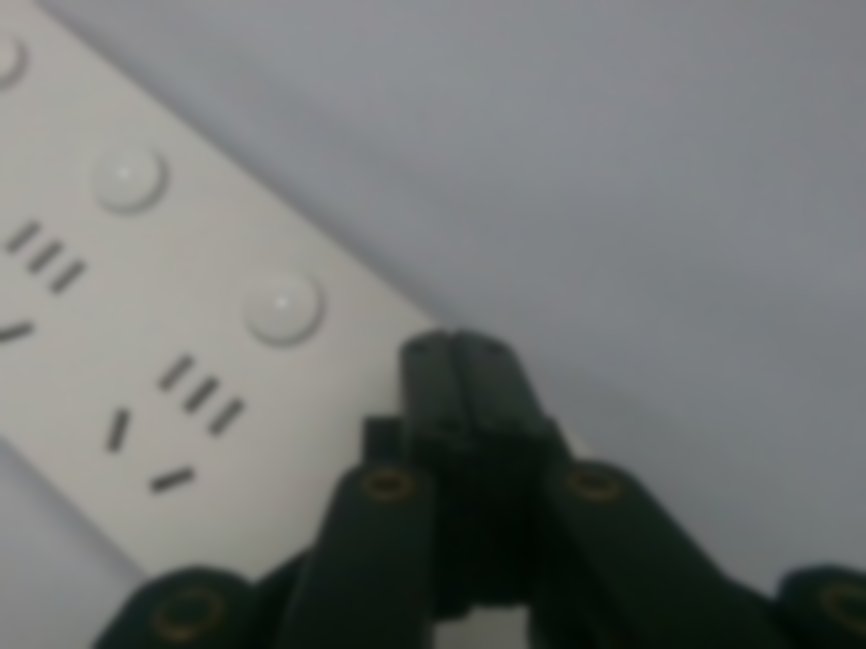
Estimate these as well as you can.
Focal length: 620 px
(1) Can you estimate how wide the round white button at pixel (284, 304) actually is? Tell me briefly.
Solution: 14 mm
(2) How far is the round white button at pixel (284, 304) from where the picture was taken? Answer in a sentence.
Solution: The round white button at pixel (284, 304) sits about 116 mm away.
